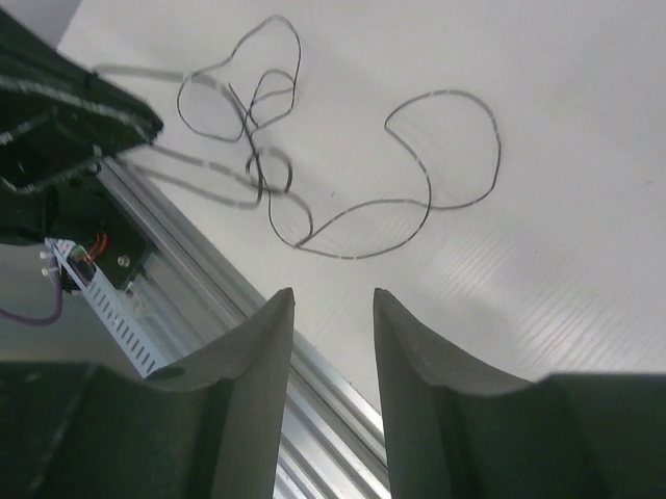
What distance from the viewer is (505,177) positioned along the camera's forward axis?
0.316 meters

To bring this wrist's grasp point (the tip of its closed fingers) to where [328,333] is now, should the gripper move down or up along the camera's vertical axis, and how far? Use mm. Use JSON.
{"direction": "down", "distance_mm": 52}

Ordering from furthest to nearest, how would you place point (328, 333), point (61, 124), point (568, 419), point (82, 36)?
1. point (82, 36)
2. point (328, 333)
3. point (61, 124)
4. point (568, 419)

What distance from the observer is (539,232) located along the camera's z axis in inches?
11.93

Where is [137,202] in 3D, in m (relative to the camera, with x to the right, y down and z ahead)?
(-0.229, -0.062, 0.472)

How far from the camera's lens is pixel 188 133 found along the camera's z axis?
45.2cm

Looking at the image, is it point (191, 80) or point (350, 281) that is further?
point (191, 80)

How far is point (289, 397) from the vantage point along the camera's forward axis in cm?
36.8

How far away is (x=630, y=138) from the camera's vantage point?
0.287 metres

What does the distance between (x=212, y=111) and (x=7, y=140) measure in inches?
11.38

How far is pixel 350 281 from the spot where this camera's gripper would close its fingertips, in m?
0.208

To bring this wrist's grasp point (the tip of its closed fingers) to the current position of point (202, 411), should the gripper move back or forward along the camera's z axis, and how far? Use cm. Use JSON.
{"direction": "back", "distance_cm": 8.8}

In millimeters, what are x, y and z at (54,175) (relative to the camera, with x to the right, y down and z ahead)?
(-129, -37, 185)

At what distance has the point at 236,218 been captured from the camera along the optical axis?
412 mm

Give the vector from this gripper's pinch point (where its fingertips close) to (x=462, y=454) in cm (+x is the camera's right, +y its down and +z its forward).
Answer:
(2.0, 1.2, -9.0)

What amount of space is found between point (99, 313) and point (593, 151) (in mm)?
523

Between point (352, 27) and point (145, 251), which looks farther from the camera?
point (145, 251)

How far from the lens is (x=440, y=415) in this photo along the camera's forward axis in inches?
2.77

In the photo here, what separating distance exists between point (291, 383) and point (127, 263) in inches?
9.28

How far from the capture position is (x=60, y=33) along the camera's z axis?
23.10 inches

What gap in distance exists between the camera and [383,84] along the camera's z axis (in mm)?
364

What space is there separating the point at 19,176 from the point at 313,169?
240 millimetres

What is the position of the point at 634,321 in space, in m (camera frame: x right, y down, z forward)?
(0.205, 0.046, 0.275)

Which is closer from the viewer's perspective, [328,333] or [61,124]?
[61,124]

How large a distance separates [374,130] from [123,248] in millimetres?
310

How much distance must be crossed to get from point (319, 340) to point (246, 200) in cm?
15.9

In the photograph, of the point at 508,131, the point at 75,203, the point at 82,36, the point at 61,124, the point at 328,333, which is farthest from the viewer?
the point at 82,36
